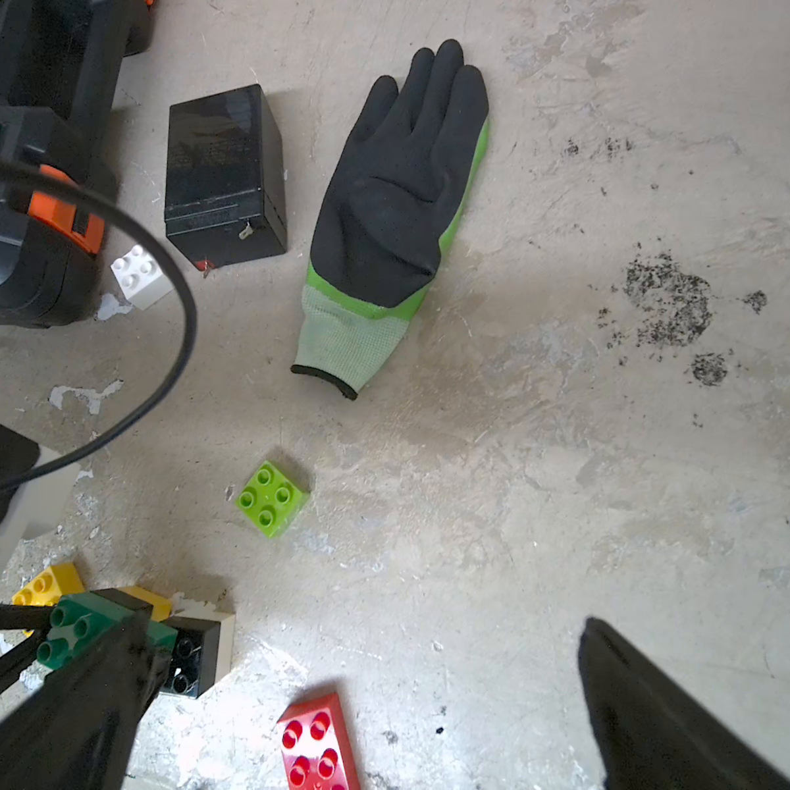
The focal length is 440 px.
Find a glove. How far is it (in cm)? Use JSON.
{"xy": [417, 143], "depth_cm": 30.4}
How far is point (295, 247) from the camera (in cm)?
32.6
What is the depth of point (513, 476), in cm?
26.6
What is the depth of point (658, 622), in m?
0.237
